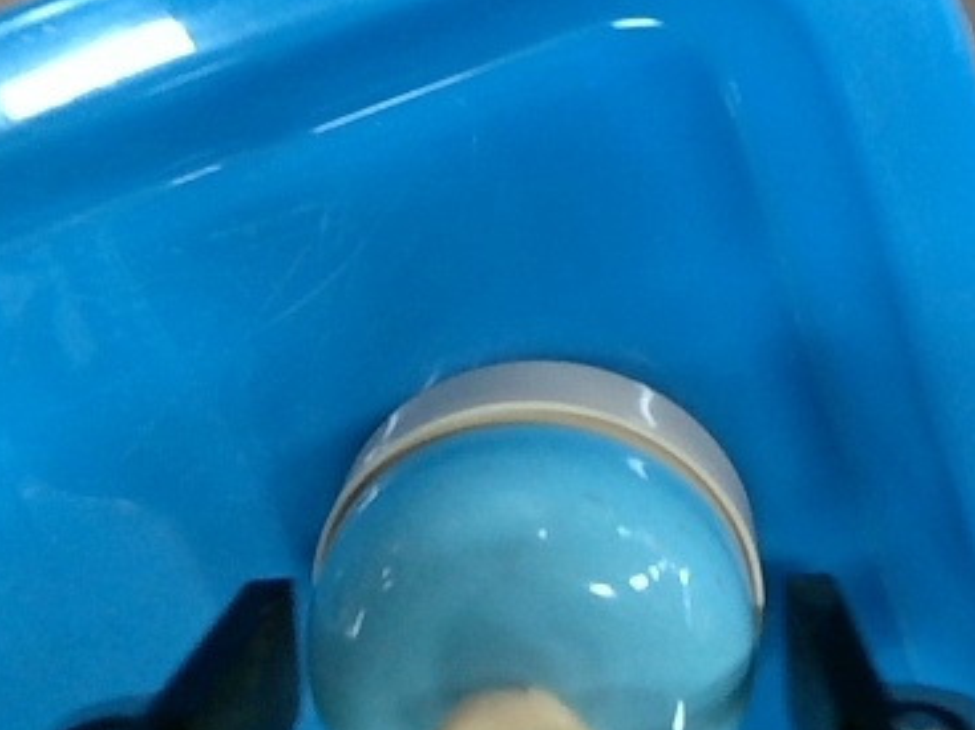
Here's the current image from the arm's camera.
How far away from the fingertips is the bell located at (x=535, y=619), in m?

0.047 m

